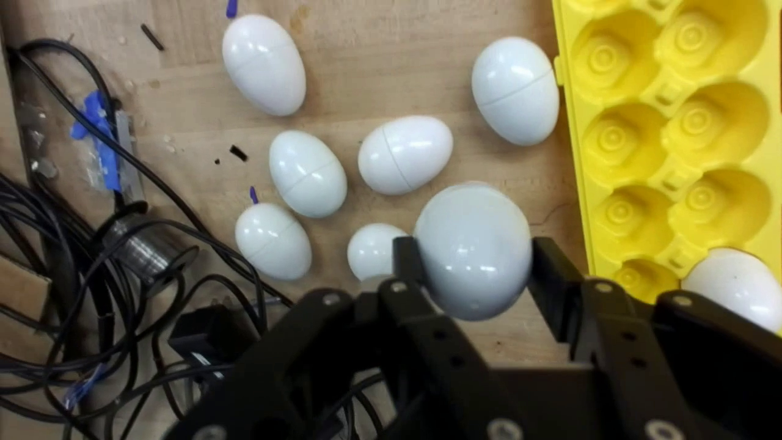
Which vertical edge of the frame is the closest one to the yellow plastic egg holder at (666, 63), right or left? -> Right.
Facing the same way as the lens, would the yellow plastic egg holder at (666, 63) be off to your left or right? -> Right.
